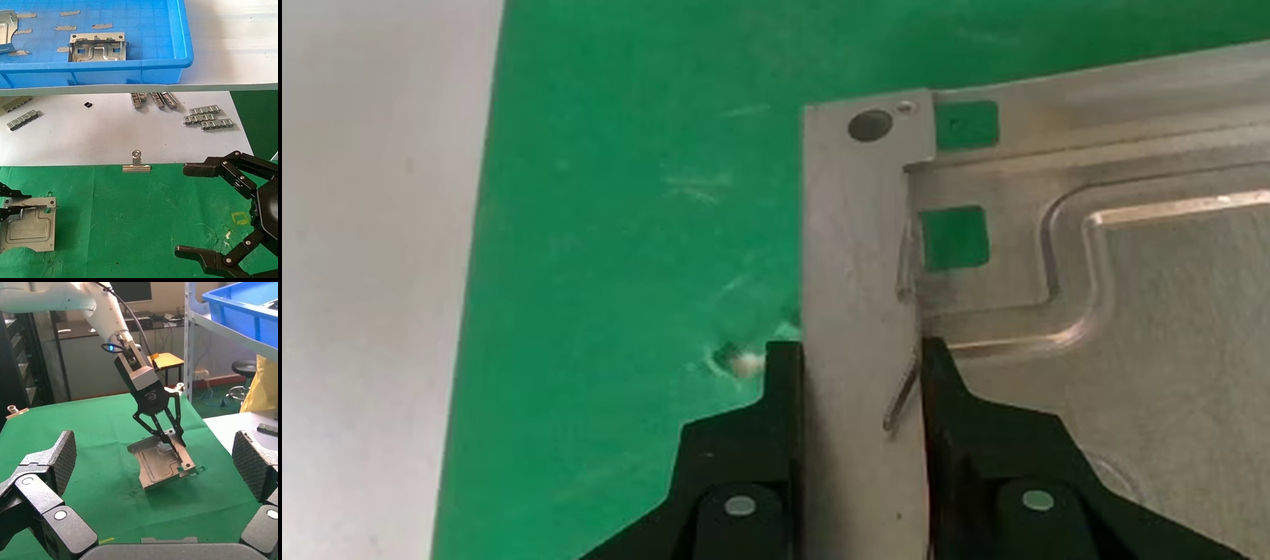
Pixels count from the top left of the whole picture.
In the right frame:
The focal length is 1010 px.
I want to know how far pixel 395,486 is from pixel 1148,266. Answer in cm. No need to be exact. 32 centimetres
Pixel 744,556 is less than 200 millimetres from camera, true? yes
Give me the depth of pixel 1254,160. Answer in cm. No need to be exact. 18 centimetres
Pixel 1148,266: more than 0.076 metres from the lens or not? yes
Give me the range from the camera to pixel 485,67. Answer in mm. 448 millimetres
